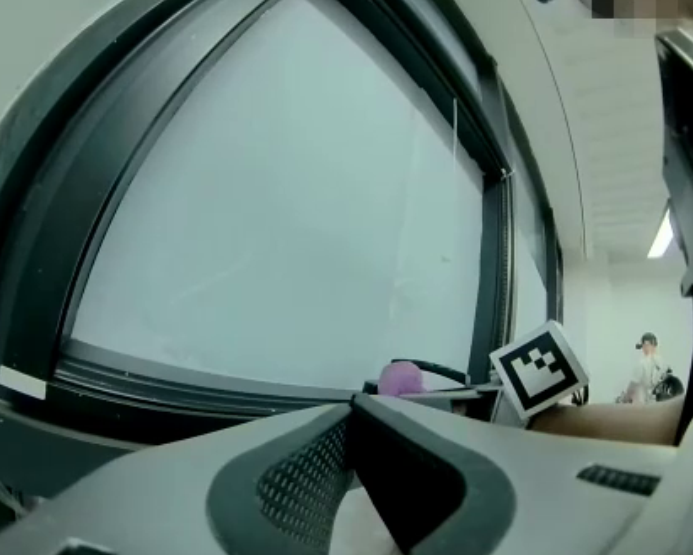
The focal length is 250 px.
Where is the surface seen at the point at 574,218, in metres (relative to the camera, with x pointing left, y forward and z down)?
(-2.381, 2.099, -0.625)

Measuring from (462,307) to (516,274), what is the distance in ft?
0.819

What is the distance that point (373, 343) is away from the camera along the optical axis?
0.402 meters

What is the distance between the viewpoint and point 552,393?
0.160 metres

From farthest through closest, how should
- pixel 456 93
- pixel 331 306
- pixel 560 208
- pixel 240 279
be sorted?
pixel 560 208
pixel 456 93
pixel 331 306
pixel 240 279

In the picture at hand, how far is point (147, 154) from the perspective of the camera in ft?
0.660

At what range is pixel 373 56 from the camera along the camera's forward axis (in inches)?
17.97

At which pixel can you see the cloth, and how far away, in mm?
[398, 380], 306 mm

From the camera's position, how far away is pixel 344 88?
1.291 feet

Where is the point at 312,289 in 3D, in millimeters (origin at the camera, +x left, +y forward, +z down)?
(44, 331, 16)

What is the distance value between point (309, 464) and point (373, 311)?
33.8 centimetres

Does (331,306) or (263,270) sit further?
(331,306)

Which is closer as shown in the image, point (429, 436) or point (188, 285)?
point (429, 436)

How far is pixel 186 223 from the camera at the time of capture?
0.231 metres

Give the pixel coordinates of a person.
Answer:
(646, 361)

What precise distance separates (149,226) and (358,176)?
1.015 ft

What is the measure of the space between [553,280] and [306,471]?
8.996ft

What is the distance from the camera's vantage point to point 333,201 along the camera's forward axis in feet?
1.192

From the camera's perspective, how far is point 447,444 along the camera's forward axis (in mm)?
67
